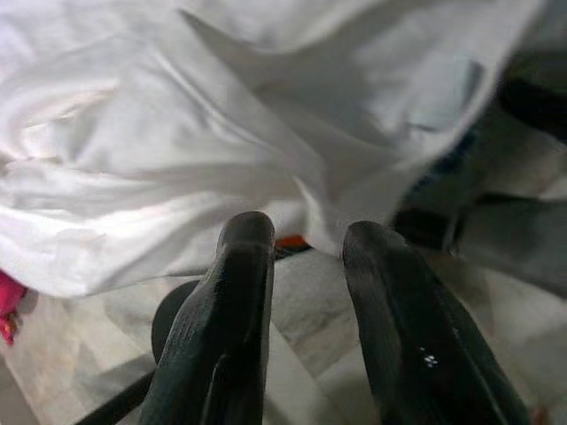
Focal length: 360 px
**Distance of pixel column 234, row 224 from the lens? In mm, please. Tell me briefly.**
The camera is separated from pixel column 234, row 224 by 96 mm.

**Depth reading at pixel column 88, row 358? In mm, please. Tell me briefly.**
The distance from the camera to pixel column 88, row 358 is 916 mm.

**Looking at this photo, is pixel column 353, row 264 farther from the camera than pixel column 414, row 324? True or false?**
True.

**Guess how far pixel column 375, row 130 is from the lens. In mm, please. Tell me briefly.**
In camera coordinates, pixel column 375, row 130 has a depth of 173 mm.

